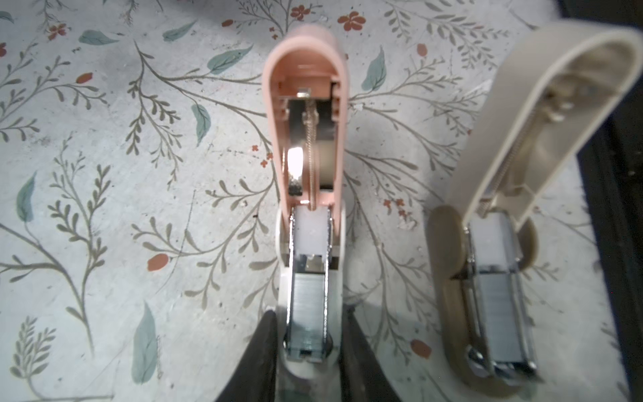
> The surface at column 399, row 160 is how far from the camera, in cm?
11.8cm.
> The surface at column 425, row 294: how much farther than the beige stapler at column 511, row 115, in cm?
4.1cm.
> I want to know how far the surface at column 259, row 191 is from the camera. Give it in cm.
11.9cm.
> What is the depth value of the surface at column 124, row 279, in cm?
11.1cm.
